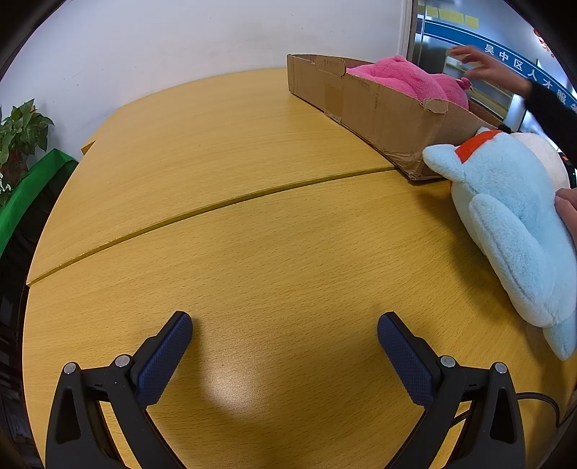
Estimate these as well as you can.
Operator: Which is nearest the camera out of the point at (141, 300) and the point at (237, 172)? Use a full sentence.
Robot: For the point at (141, 300) versus the point at (237, 172), closer to the camera is the point at (141, 300).
Operator: What's the z-distance of the cardboard box seen at (379, 108) from the camera in metres? Use a full sentence.
Robot: Relative to the camera, the cardboard box seen at (379, 108) sits at a depth of 0.182 meters.
Operator: Hey, which is nearer the camera, the point at (193, 131) or the point at (258, 261)? Use a full sentence.
Robot: For the point at (193, 131) versus the point at (258, 261), closer to the camera is the point at (258, 261).
Operator: Which one is more distant from the lens: the point at (424, 285) or the point at (274, 176)? Use a full sentence.
Robot: Between the point at (424, 285) and the point at (274, 176), the object deeper in the scene is the point at (274, 176).
Operator: What distance is the point at (227, 314) from the camera at in metres? Use a full sentence.
Robot: The distance between the camera and the point at (227, 314) comes out to 0.123 meters.
